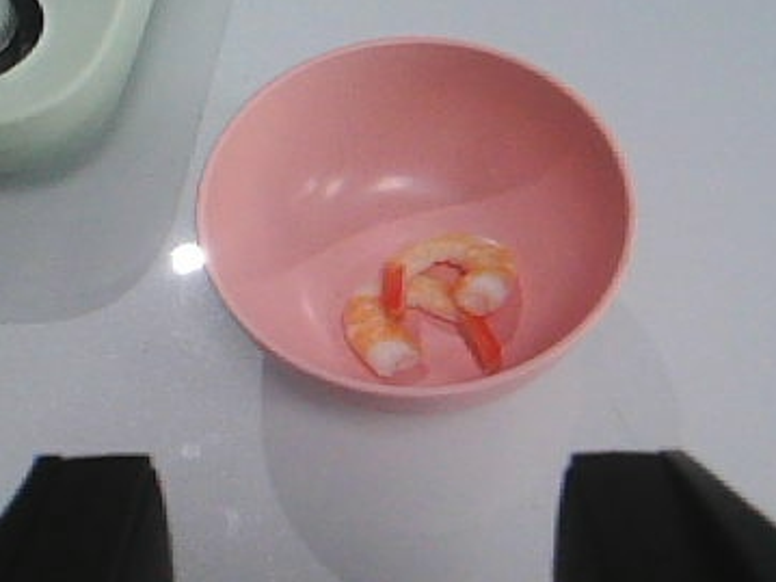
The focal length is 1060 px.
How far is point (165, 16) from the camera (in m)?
0.457
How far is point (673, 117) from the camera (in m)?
0.415
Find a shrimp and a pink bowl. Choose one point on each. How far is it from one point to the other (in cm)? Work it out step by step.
Shrimp: at (379, 338), depth ~ 35.1 cm
Pink bowl: at (383, 143), depth ~ 37.4 cm
Offset across the image ~ 6.7 cm
Depth offset = 37.4 - 35.1 = 2.3 cm
Straight-line distance = sqrt(offset across the image**2 + depth offset**2) = sqrt(6.7**2 + 2.3**2) = 7.1 cm
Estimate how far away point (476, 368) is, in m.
0.346
